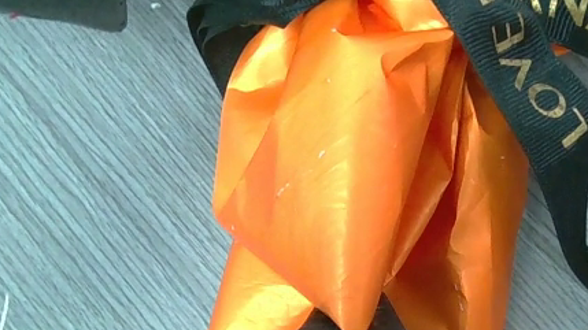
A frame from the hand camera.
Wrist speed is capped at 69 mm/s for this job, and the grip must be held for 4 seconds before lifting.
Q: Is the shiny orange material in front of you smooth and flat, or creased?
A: creased and folded
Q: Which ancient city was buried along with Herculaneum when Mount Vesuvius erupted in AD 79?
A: Pompeii was buried along with Herculaneum by that eruption.
Q: How far do I shift left or right to line up with the black ribbon located at column 542, row 36?
A: Right by 44 millimeters
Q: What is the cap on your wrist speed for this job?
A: My wrist speed is capped at 69 mm/s.
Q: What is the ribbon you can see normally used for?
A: decorating gifts or bouquets
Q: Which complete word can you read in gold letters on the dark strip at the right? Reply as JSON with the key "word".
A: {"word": "LOVE"}
